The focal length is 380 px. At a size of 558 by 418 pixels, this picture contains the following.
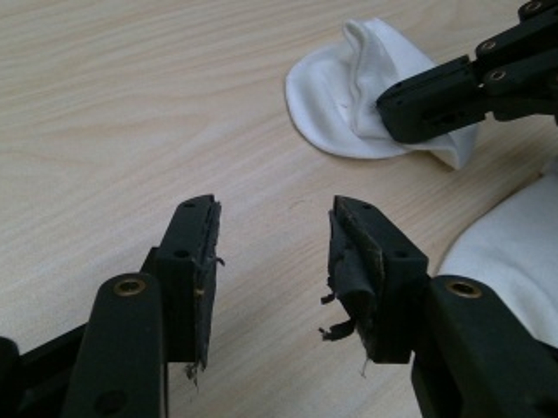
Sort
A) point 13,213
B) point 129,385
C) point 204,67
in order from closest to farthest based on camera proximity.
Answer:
point 129,385 → point 13,213 → point 204,67

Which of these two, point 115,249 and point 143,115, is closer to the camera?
point 115,249

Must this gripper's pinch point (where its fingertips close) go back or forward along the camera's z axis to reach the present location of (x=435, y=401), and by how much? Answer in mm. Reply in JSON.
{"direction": "back", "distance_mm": 47}

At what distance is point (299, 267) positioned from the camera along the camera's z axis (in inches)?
5.86

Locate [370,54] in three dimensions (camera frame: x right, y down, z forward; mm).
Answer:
(44, -76, 190)

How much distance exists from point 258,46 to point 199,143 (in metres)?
0.083

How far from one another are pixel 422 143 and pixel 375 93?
3.3 centimetres

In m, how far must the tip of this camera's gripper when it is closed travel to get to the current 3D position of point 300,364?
0.049

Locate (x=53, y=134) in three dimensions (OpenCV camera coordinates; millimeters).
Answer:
(-95, -31, 151)

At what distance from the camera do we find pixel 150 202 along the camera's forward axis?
0.480ft

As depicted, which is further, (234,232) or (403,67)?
(403,67)

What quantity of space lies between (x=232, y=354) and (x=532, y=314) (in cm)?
12.1

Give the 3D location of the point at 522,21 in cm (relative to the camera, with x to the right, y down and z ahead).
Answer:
(10.3, -8.0, 17.1)

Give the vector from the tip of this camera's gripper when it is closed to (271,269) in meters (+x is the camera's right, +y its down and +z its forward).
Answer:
(-0.002, 0.015, 0.031)

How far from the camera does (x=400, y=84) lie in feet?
0.606

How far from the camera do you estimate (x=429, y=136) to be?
177 millimetres

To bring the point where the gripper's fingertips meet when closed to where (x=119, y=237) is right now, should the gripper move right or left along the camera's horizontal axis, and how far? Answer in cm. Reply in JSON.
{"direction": "left", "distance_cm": 5.8}

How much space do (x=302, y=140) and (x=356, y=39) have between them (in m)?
0.057

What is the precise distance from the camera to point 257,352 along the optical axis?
12.8 cm

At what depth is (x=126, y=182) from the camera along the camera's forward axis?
0.486ft

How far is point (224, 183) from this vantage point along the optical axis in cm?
16.0

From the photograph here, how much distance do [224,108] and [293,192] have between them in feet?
0.182

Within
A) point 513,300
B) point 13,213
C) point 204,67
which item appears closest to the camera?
point 13,213

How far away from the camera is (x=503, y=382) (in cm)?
5.3

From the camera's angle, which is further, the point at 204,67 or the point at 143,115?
the point at 204,67

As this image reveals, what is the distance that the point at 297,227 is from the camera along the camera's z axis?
0.158 metres

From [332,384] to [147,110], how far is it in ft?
0.451
